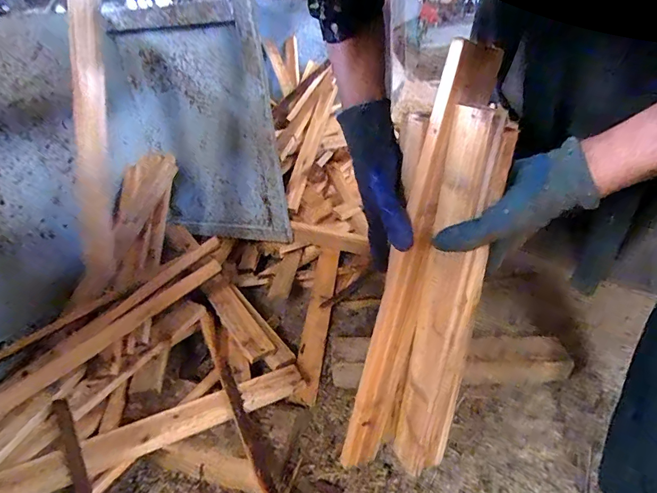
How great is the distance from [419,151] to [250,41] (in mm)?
521

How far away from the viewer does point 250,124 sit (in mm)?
857

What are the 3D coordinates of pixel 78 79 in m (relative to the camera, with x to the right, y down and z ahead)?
(-0.401, -0.267, 0.638)

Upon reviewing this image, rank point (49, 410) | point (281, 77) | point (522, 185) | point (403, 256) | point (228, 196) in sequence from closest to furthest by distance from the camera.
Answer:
1. point (522, 185)
2. point (403, 256)
3. point (49, 410)
4. point (228, 196)
5. point (281, 77)

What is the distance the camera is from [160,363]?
28.76 inches

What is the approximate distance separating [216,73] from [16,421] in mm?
711

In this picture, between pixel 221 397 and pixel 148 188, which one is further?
pixel 148 188

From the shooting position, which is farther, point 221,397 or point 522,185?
point 221,397

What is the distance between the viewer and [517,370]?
0.76 meters

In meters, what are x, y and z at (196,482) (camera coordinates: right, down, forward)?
(-0.207, 0.371, 0.626)

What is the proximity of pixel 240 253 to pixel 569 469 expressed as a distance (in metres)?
0.83

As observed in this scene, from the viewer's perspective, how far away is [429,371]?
1.601ft

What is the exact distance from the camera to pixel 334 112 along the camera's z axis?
1186mm

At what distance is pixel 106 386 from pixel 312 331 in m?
0.39

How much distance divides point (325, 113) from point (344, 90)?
745 millimetres

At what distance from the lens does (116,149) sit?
87.3 centimetres

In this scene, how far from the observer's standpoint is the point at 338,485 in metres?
0.63

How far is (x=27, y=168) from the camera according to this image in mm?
682

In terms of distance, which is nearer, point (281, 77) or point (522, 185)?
point (522, 185)

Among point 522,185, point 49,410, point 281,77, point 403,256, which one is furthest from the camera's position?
point 281,77

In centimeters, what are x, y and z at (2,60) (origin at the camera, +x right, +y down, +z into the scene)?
(-51.0, -29.1, 62.4)

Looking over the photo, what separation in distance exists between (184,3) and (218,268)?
50.9cm

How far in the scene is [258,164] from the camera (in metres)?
0.92
